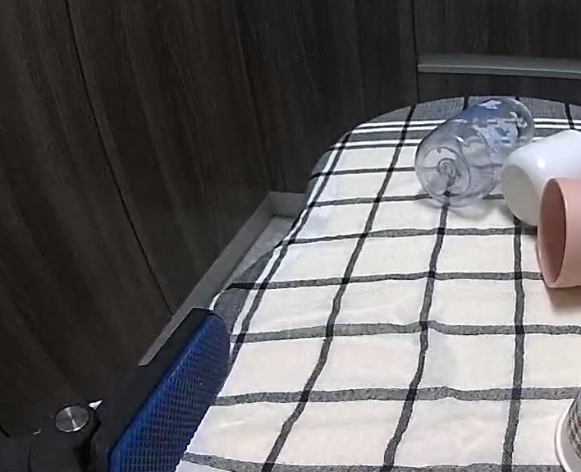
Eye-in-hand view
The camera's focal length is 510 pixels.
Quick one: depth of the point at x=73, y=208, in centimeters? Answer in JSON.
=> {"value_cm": 71.2}
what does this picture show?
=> a table with a black and white checked cloth has a clear plastic bottle, a white cup-like item and a pink cup lying on it, with part of a blue and black gripper in the corner.
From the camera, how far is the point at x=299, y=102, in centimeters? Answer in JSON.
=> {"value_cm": 107.6}
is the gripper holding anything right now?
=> nothing that can be seen
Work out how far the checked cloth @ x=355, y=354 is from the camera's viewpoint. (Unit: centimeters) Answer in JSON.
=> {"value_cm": 30.4}
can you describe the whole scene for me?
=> a cream cloth with dark check lines covers a table, and a clear bottle, a white container and a pink cup are lying on their sides toward the right. part of another white item shows at the lower right edge, and a black gripper finger with a blue pad comes in at the bottom left. dark wood-look panels fill the background.
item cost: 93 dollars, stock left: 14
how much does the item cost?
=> the item costs 93 dollars.
